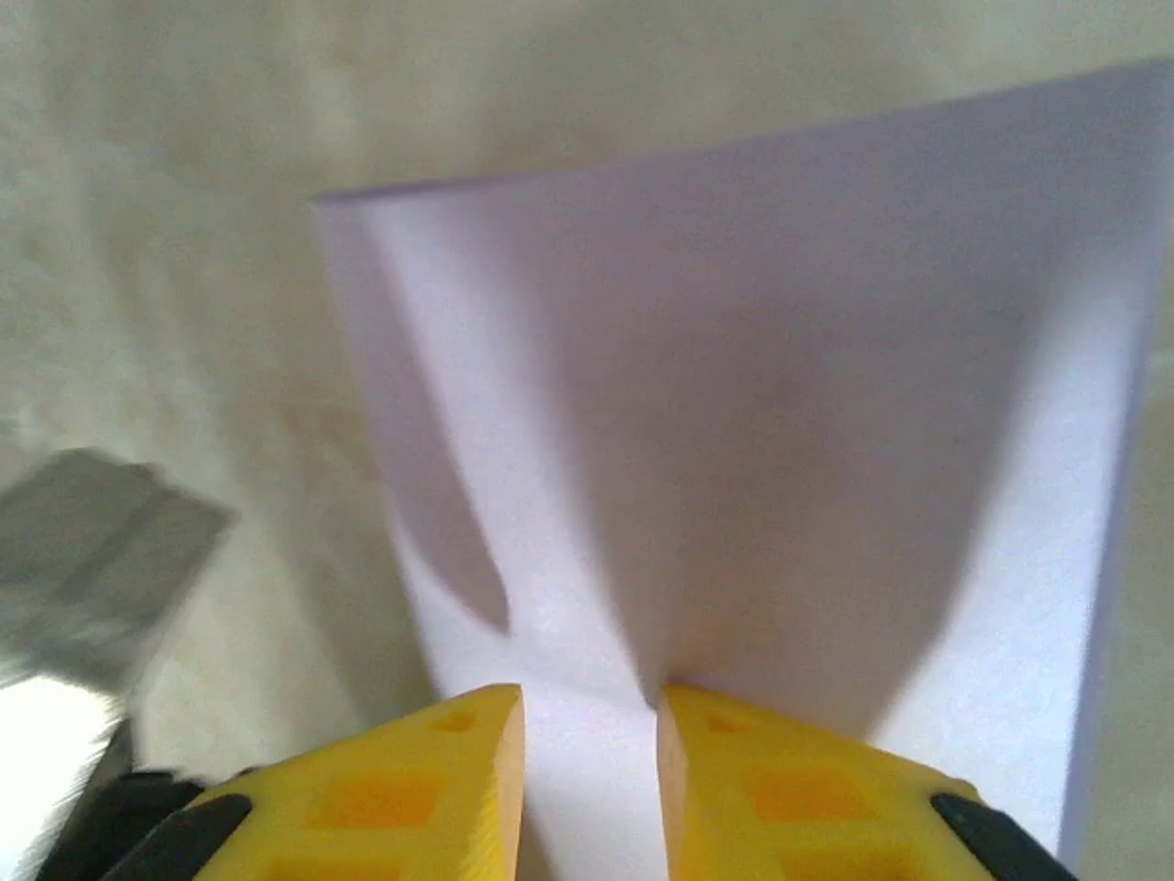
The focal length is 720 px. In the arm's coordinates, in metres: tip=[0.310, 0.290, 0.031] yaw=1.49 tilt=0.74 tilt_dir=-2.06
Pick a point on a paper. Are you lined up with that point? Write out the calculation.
Paper: at (756, 421)
Where the gripper would land if it went straight down: (674, 666)
Error right in the picture ≈ 0.012 m
Error up in the picture ≈ 0.038 m
Picture right, in the arm's axes = (cos(yaw), sin(yaw)) = (cos(1.49), sin(1.49)) = (0.081, 0.997)
Picture up, in the arm's axes = (-sin(yaw), cos(yaw)) = (-0.997, 0.081)
Move = error right · picture right + error up · picture up = 0.012 · (0.081, 0.997) + 0.038 · (-0.997, 0.081) = (-0.037, 0.015) m
Target = tip + move = (0.310, 0.290) + (-0.037, 0.015) = (0.273, 0.305) m
Length of the move = √((-0.037)² + 0.015²) = 0.040 m
Lined up (within 0.02 m)? 0.040 ≥ 0.02, so no
